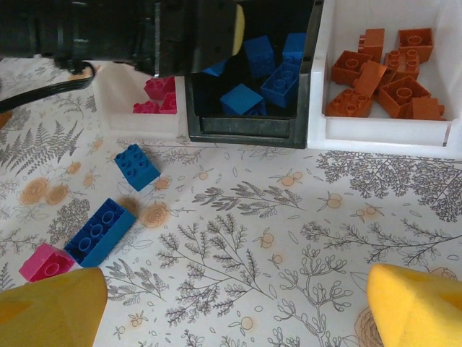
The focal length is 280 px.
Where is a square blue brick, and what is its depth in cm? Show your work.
Position in the image: (136, 166)
Opposite edges: (124, 175), (148, 157)
Span in pixels = sqrt((148 - 124)^2 + (175 - 157)^2) = 30 px
True span: about 3.2 cm
Depth = focal length * true span / span in pixels = 280 * 3.2 / 30 = 29.9 cm
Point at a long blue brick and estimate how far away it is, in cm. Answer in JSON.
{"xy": [99, 231], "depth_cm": 27.8}
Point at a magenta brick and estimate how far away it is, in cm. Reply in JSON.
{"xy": [45, 262], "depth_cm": 25.1}
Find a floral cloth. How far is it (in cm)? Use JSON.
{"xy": [289, 217], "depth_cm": 25.4}
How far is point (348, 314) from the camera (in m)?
0.20
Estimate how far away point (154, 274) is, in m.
0.26
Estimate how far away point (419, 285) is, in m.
0.07
